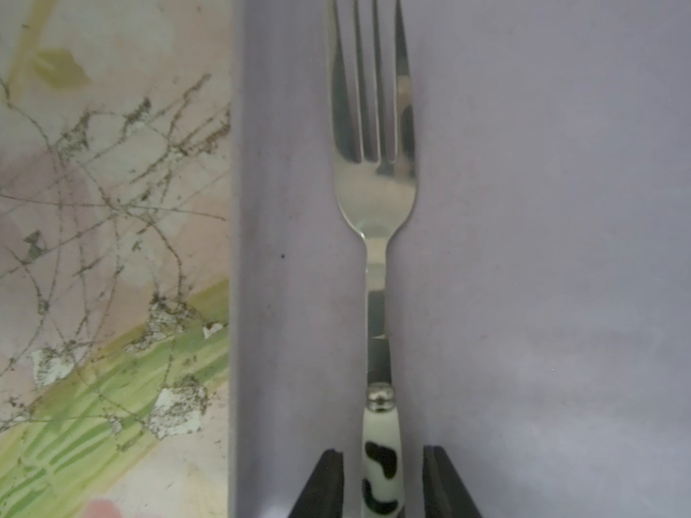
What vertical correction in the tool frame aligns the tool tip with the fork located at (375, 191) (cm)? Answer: Up by 6.8 centimeters.
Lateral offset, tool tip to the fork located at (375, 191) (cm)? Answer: Left by 0.3 centimeters.
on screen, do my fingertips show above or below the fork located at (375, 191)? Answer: Below.
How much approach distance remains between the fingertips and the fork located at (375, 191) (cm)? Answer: 2.9 centimeters.
